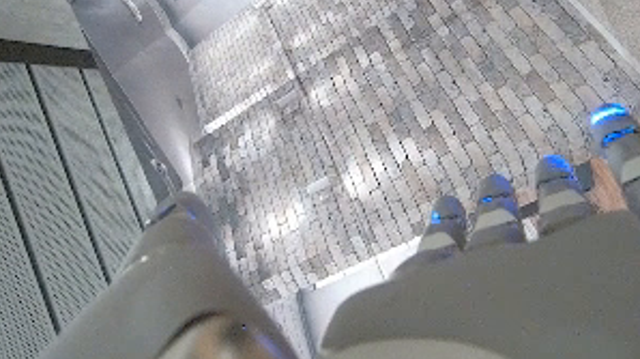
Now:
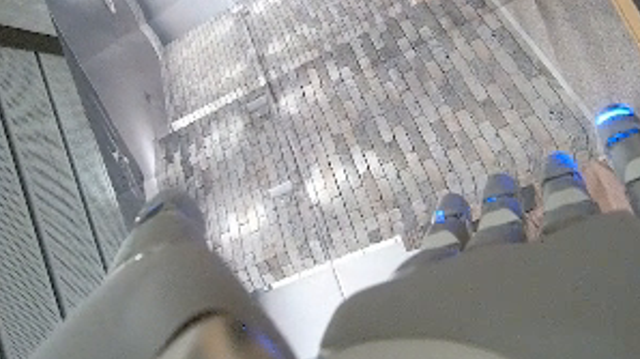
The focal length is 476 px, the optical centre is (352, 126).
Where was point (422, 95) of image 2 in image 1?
[459, 74]
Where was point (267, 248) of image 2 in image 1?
[308, 246]
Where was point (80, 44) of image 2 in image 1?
[111, 54]
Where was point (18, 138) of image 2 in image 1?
[68, 152]
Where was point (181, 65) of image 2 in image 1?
[209, 66]
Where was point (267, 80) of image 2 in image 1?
[295, 74]
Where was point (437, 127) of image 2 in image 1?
[478, 107]
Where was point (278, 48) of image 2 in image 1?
[304, 39]
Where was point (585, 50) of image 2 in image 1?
out of view
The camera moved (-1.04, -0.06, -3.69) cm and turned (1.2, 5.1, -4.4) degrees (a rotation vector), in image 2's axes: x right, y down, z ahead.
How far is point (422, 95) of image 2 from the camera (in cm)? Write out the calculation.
Same point in image 1: (459, 74)
Lens distortion: small
With the camera's turn undone = (459, 74) rotated by (-1.2, -5.1, 4.4) degrees = (418, 91)
Disparity in x = 418 - 422 = -4 px, too small to triangulate
Estimated depth ≈ 69.3 cm
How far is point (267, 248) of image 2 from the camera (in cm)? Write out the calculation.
Same point in image 1: (308, 246)
Lens distortion: small, but non-square pixels can throw off triangulation
Estimated depth ≈ 77.1 cm
